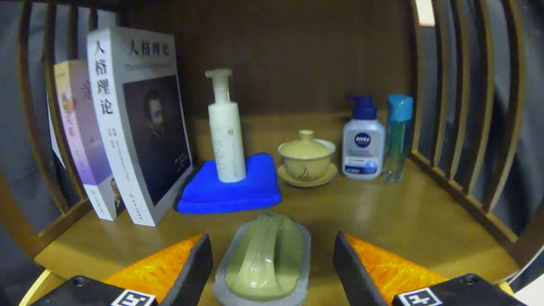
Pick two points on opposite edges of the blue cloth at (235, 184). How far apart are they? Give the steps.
Physical span ≈ 12.9 cm
Edges: (182, 192), (276, 178)
Span in the image = √((276 − 182)² + (192 − 178)²) = 95 px
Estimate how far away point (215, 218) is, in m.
0.290
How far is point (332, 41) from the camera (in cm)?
38.3
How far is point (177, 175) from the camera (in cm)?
34.8
